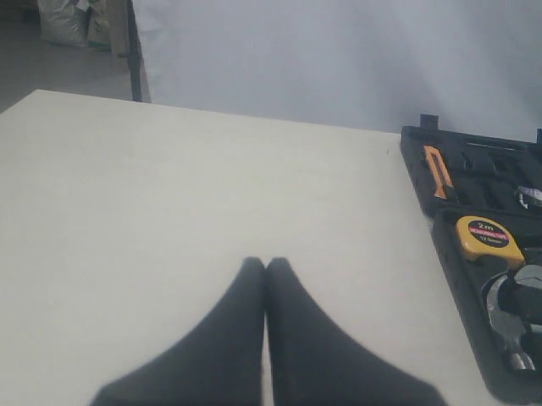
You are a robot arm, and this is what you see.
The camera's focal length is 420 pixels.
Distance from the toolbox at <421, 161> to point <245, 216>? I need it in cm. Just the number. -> 22.0
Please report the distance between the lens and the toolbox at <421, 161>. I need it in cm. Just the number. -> 49.1
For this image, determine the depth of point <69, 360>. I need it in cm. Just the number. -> 30.8
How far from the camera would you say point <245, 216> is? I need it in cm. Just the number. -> 43.1
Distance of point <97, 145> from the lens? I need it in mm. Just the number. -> 526
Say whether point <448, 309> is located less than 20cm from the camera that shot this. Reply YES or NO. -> NO
